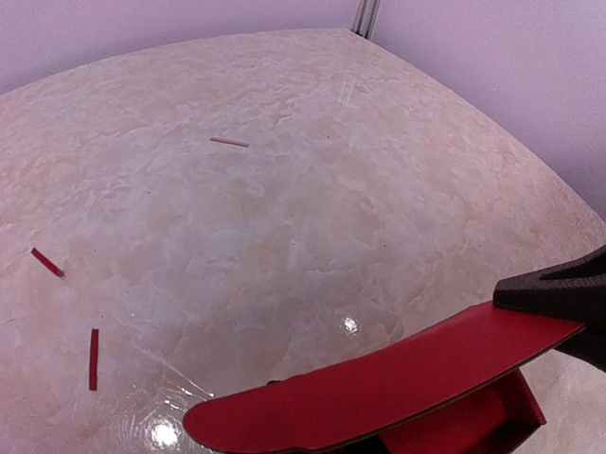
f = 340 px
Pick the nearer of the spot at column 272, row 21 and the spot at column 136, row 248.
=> I'd say the spot at column 136, row 248.
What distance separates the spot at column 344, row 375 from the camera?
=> I'd say 7.4 centimetres.
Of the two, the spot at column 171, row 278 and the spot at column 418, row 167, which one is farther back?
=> The spot at column 418, row 167 lies farther out.
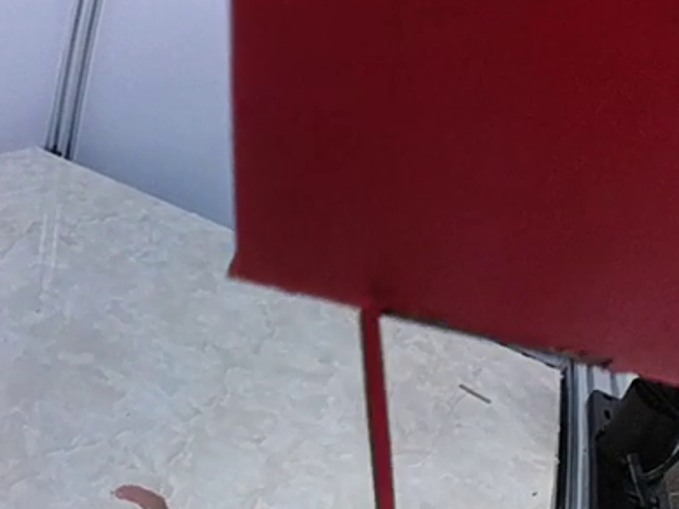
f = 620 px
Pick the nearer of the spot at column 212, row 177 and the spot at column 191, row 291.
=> I'd say the spot at column 191, row 291.
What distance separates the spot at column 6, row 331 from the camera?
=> I'd say 38.7 centimetres.
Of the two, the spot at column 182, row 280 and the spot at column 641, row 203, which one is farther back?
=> The spot at column 182, row 280 lies farther out.
